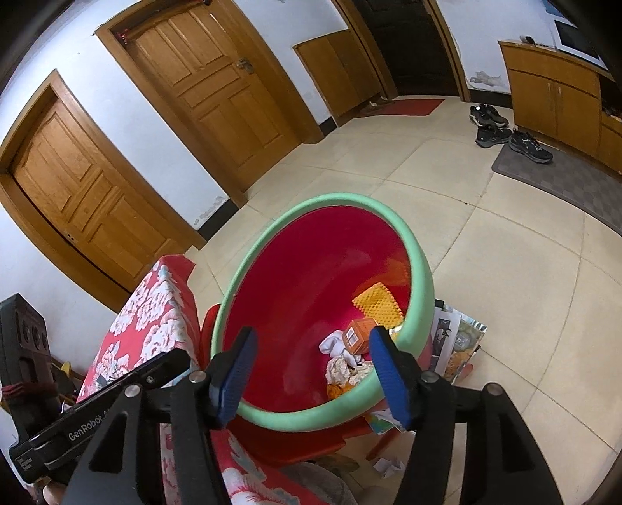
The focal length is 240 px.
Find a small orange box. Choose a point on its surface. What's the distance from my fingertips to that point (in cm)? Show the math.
Where the fingertips would meet: at (313, 336), depth: about 12.9 cm
Small orange box: at (355, 337), depth: about 36.9 cm
Forward = object depth - fingertip depth = 36.9 - 12.9 = 24.0 cm
Right of the fingertips: about 6.9 cm
Down from the fingertips: about 7.1 cm
Distance = sqrt(forward^2 + right^2 + down^2) = sqrt(24.0^2 + 6.9^2 + 7.1^2) = 26.0 cm
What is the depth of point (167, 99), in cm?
114.8
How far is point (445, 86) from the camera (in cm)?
140.9
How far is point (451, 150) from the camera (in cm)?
102.9
